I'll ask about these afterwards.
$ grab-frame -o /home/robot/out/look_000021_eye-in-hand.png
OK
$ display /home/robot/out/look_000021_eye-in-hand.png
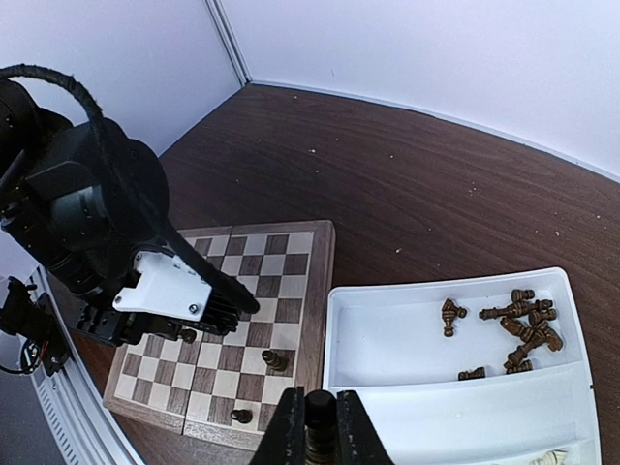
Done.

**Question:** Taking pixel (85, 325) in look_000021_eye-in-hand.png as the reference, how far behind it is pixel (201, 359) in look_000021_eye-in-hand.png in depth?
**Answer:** 13.2 cm

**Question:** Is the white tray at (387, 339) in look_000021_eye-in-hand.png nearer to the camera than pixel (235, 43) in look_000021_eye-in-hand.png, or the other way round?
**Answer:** the white tray at (387, 339) in look_000021_eye-in-hand.png

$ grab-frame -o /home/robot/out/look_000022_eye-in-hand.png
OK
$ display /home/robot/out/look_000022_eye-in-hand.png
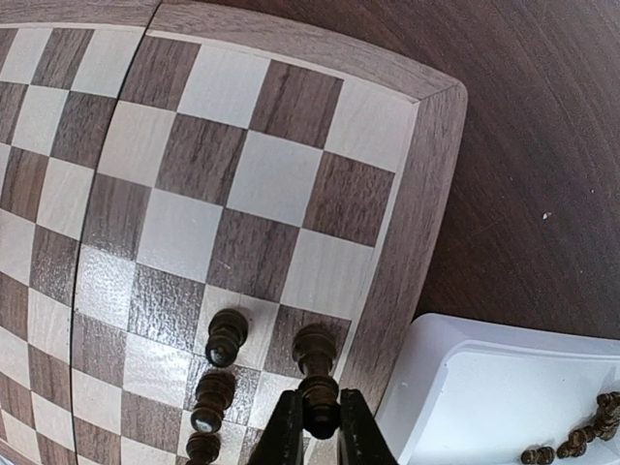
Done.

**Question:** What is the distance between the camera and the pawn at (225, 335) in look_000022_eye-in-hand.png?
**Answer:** 10.7 cm

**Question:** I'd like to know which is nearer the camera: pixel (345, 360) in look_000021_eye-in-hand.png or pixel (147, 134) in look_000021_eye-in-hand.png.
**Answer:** pixel (345, 360) in look_000021_eye-in-hand.png

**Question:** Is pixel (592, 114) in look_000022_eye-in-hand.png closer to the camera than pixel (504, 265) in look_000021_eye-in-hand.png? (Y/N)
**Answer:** Y

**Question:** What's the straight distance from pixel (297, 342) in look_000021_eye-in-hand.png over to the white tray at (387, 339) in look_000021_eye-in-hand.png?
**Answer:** 9.7 cm

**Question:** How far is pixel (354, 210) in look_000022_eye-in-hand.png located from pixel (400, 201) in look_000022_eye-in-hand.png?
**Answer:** 1.9 cm

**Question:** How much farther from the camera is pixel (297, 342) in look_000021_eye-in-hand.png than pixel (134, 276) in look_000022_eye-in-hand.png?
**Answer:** 22.1 cm

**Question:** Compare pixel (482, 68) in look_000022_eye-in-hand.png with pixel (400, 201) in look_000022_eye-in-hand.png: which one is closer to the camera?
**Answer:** pixel (400, 201) in look_000022_eye-in-hand.png

